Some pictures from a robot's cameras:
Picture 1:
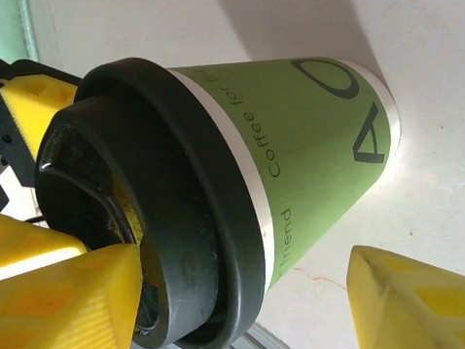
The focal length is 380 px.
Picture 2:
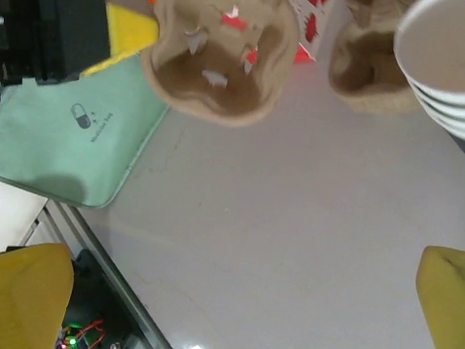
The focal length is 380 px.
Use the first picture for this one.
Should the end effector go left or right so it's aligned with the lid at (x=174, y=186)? left
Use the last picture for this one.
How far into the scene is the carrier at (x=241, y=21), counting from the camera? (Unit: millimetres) 295
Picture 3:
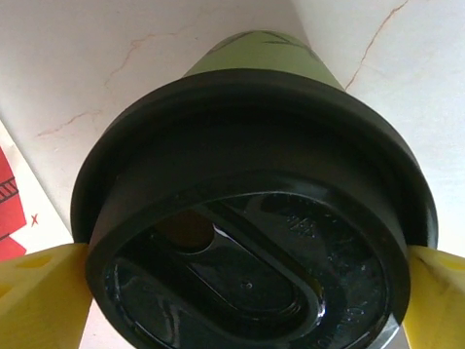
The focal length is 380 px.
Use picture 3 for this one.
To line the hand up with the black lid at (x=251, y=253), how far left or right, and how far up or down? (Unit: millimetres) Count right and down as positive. (1, -13)
